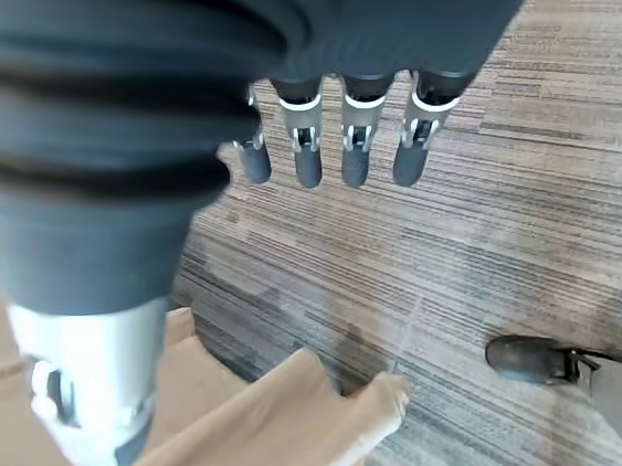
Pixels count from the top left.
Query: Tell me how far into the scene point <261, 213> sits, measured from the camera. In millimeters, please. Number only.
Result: 749
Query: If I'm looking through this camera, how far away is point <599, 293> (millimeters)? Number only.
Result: 473
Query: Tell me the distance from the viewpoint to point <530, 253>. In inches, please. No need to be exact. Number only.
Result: 20
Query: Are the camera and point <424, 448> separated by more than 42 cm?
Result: Yep.
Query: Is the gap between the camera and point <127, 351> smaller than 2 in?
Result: Nope.
